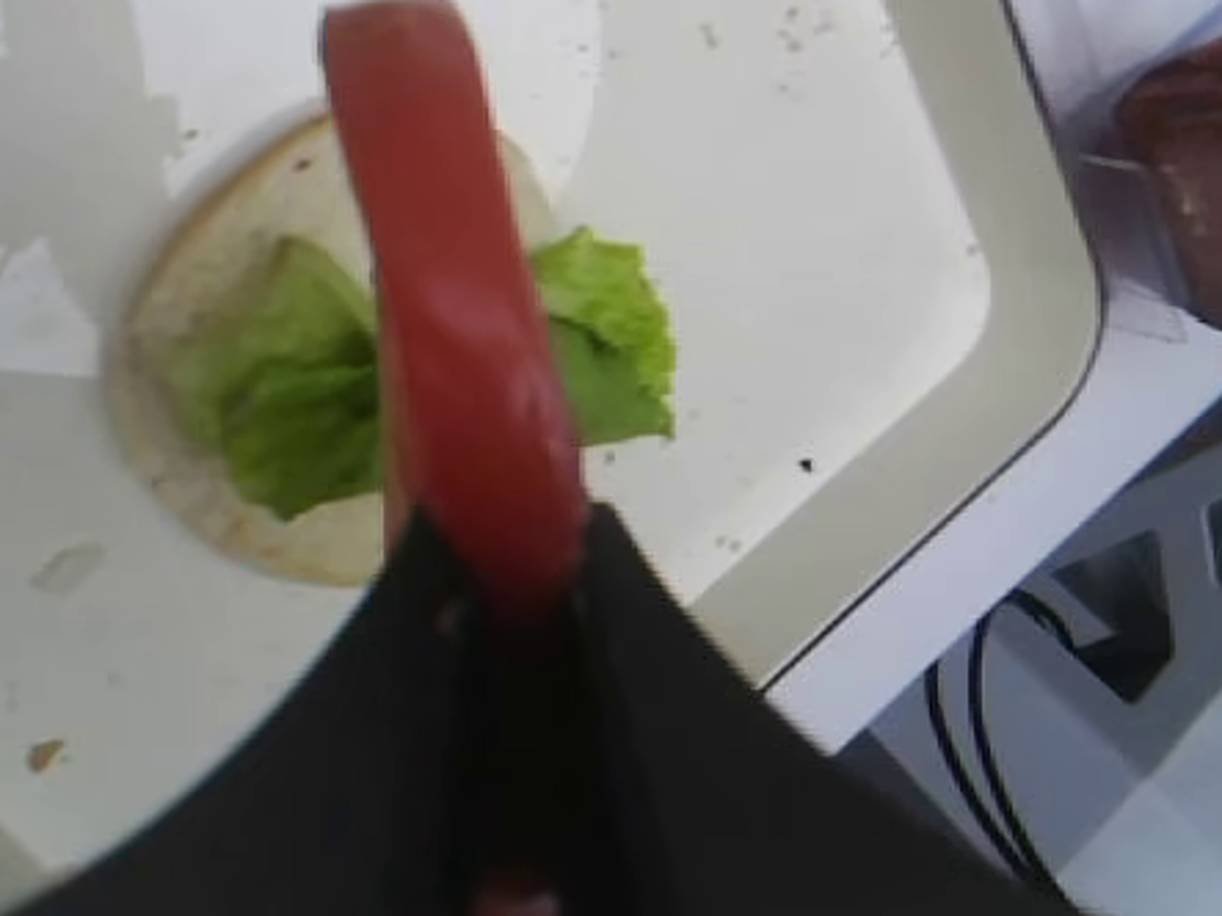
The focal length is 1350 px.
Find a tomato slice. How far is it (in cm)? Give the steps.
Position in the image: (484, 440)
Endpoints: (383, 321), (535, 295)
Span in pixels = √((535 − 383)² + (321 − 295)²) = 154 px
Real span ≈ 1.1 cm
Distance from the camera = focal length × real span / span in pixels = 1350 × 1.1 / 154 = 9.6 cm
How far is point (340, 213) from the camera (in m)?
0.23
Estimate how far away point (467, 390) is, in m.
0.10
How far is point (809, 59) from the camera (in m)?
0.28
